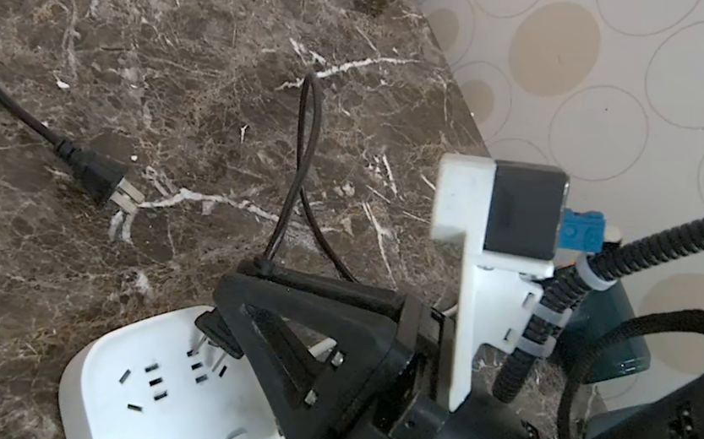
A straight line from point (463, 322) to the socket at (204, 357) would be 13 centimeters long.
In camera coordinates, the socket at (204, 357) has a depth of 27 centimeters.
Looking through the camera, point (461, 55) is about 83 centimeters away.
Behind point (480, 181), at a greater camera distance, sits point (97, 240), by 7 centimeters.
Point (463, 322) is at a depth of 23 centimeters.
